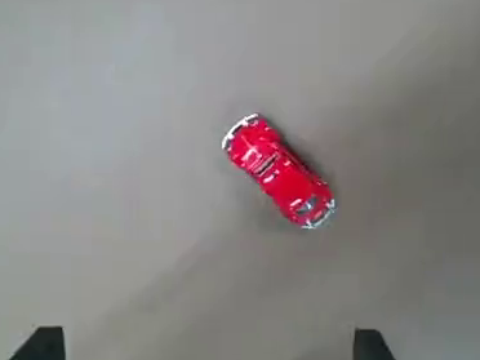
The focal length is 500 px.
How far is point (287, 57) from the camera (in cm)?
44.1
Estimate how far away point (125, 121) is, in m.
0.458
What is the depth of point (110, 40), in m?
0.445
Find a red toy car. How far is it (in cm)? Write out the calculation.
Position in the image: (254, 147)
Endpoints: (234, 125), (325, 218)
Size in the image = √((325 − 234)² + (218 − 125)²) = 130 px
Actual size ≈ 11.6 cm
Depth = focal length × actual size ÷ size in the image = 500 × 11.6 ÷ 130 = 44.6 cm
